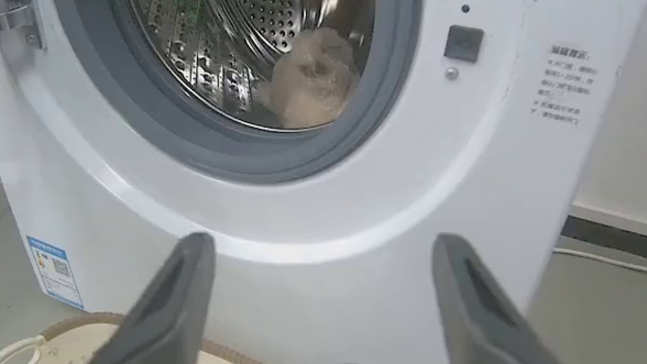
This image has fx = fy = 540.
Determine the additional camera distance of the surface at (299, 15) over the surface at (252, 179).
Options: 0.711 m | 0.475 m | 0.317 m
0.317 m
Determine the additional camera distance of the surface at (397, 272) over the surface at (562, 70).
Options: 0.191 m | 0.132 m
0.132 m
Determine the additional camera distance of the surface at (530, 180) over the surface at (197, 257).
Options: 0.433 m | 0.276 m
0.276 m
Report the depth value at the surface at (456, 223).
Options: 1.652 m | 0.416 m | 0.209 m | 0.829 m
0.416 m
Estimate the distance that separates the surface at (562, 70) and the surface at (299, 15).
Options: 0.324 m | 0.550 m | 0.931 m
0.550 m
